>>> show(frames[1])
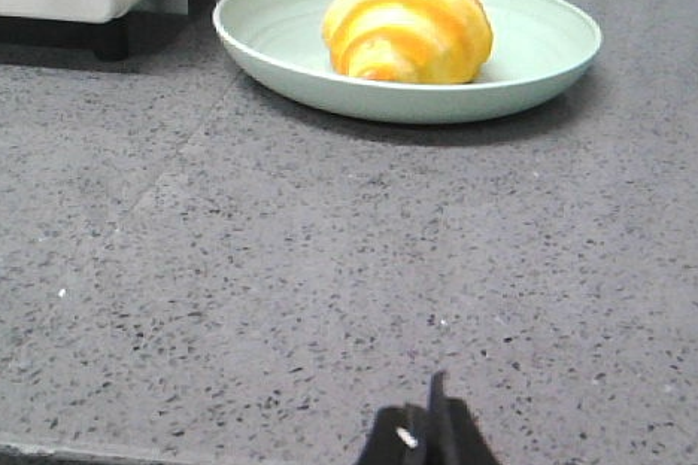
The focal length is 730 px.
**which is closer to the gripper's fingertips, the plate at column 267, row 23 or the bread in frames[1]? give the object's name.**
The bread

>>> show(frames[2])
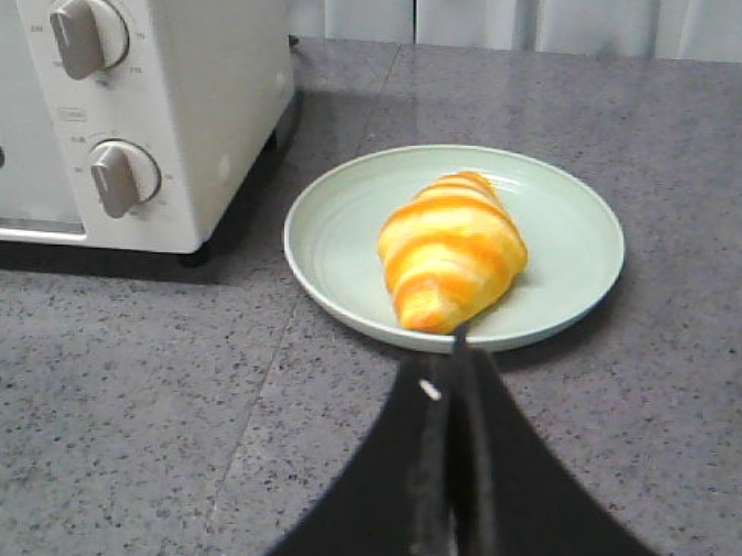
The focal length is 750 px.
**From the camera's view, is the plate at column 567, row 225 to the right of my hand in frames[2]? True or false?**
True

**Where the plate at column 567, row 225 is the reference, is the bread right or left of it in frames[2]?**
Left

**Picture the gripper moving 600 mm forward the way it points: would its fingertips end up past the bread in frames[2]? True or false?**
True

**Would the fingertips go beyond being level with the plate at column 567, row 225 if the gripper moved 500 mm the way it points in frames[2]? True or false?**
True

